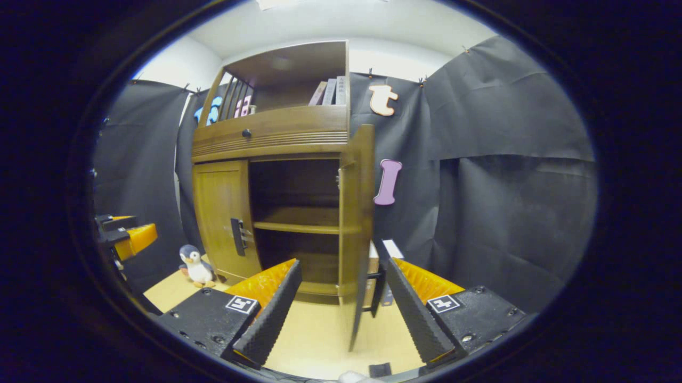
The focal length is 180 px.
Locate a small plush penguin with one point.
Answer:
[196, 266]

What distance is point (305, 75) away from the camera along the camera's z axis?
2.124 feet

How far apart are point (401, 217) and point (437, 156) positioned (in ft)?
1.620

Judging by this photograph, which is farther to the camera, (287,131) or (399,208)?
(399,208)

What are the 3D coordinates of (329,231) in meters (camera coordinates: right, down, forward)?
(-0.034, 0.111, 0.449)

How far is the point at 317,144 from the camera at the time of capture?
1.329 feet

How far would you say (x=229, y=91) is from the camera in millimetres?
531

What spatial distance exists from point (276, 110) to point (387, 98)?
0.830m

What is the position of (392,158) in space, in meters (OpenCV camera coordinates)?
(0.303, -0.257, 0.968)

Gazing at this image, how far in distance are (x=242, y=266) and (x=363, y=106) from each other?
44.56 inches

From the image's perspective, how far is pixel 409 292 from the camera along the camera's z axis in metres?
0.087

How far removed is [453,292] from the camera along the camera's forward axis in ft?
0.244

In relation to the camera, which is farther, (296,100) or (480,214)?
(296,100)

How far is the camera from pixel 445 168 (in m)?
0.897

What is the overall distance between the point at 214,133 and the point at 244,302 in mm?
588

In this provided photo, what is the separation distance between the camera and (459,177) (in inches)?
27.67

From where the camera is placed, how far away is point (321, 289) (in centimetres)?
52.7

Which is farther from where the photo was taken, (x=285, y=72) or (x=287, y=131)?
(x=285, y=72)
